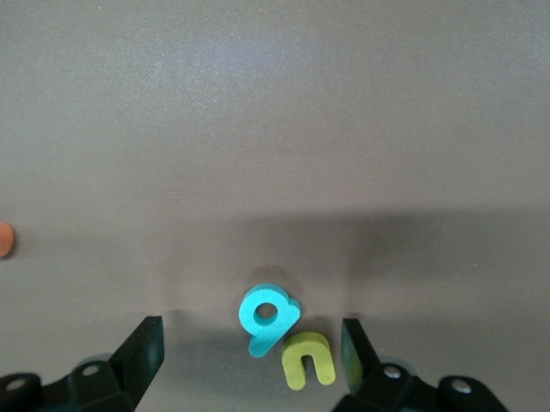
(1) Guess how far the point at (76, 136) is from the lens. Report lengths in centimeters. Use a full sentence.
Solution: Measured from the camera, the point at (76, 136) is 15.3 cm away.
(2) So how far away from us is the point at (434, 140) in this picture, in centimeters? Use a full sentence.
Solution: The estimated depth of the point at (434, 140) from the camera is 14.3 cm.
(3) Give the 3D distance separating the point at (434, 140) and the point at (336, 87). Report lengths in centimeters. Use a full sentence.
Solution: The point at (336, 87) lies at a distance from the point at (434, 140) of about 4.8 cm.
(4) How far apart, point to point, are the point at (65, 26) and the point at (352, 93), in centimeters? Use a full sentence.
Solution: The segment joining the point at (65, 26) and the point at (352, 93) has a length of 12.9 cm.
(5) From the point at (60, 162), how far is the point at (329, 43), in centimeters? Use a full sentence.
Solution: The point at (60, 162) and the point at (329, 43) are 13.4 cm apart.
